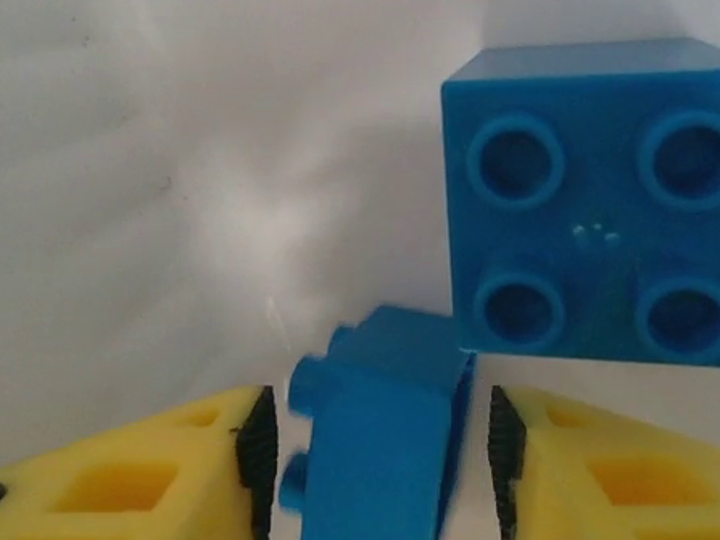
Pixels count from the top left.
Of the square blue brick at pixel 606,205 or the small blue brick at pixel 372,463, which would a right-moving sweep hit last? The square blue brick
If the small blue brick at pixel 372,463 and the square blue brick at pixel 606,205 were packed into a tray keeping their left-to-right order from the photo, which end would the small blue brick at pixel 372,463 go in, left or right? Left
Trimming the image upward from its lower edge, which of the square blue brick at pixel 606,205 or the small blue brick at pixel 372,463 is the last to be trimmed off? The square blue brick
